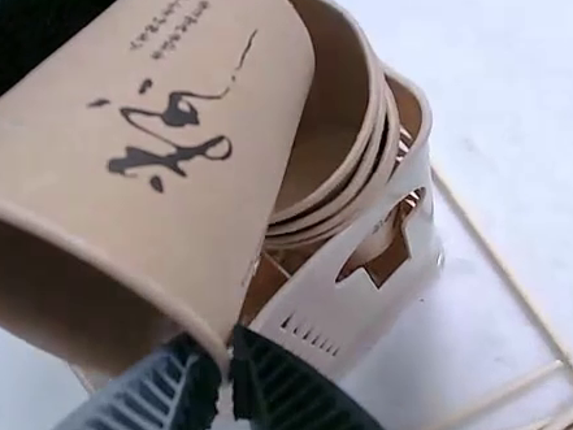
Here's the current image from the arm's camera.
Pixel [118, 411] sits 9.9 cm from the camera.
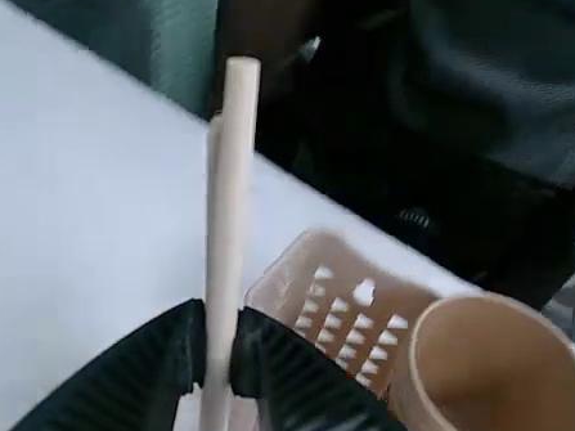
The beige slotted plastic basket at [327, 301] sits 32.3 cm from the camera.
